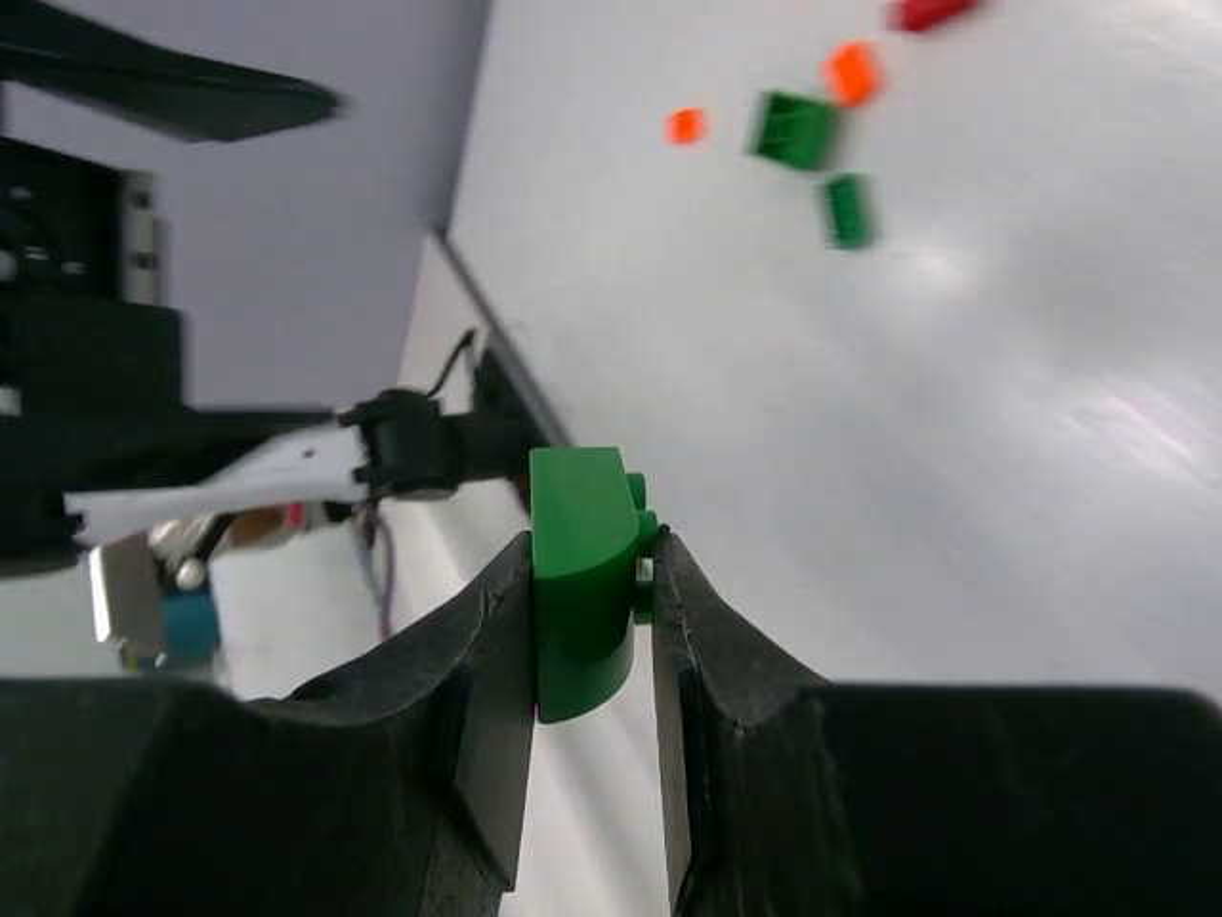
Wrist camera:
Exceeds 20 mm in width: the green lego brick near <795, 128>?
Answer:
Yes
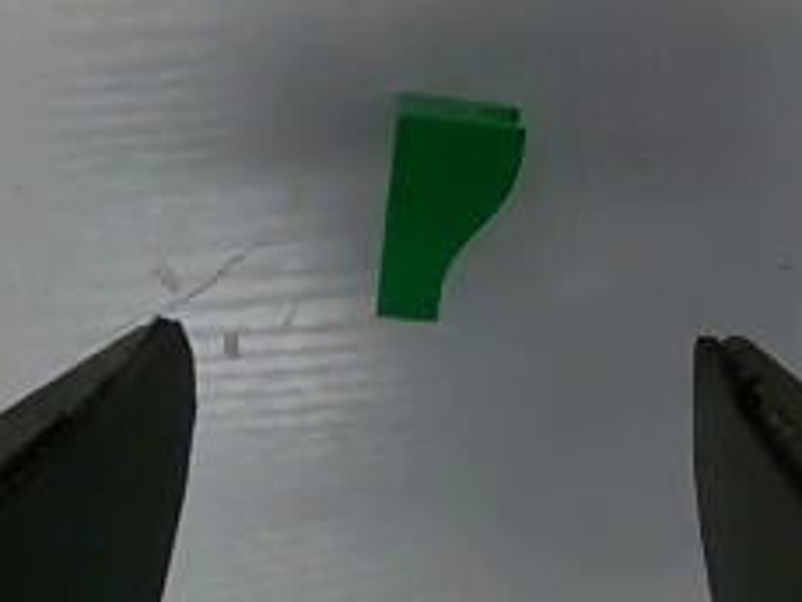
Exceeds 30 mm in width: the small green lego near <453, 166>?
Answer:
No
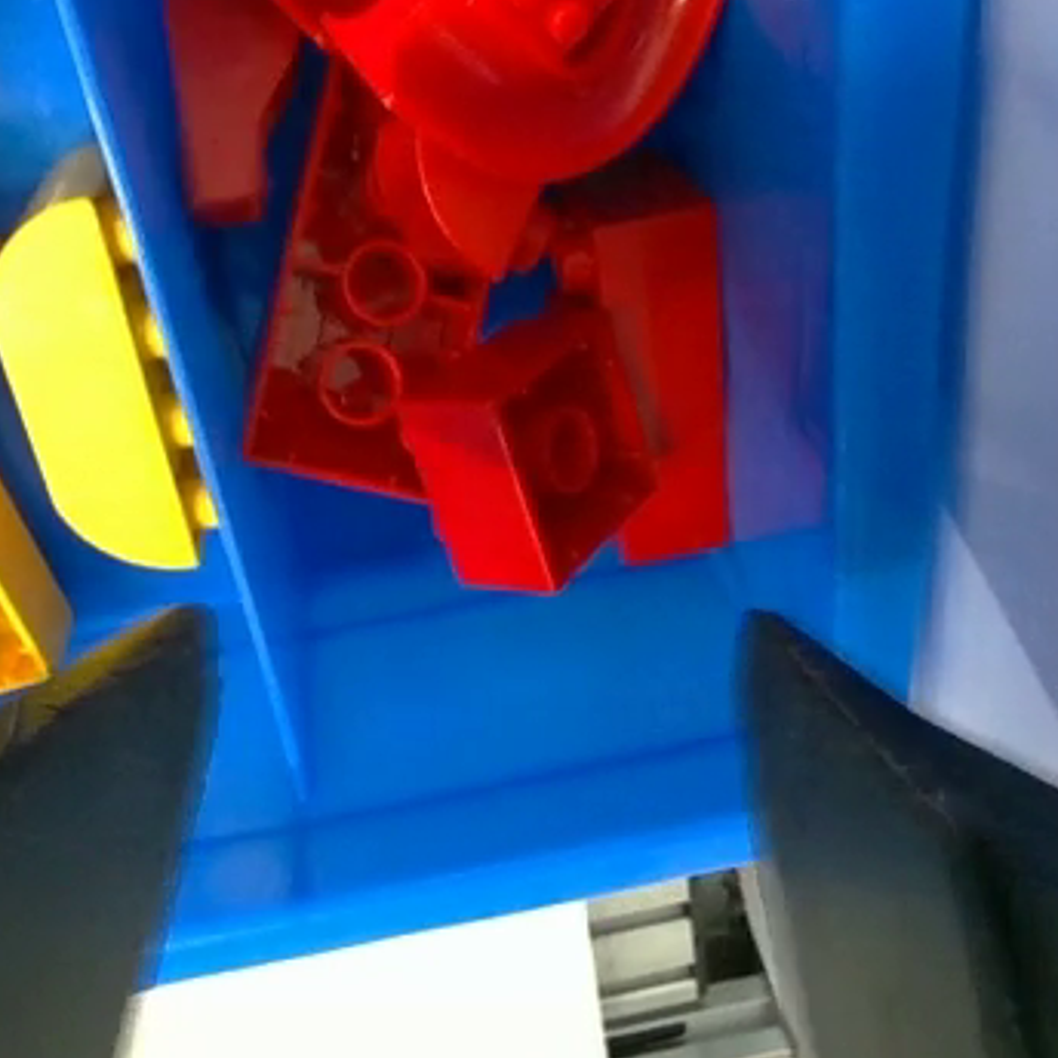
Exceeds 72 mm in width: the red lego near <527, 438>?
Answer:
No
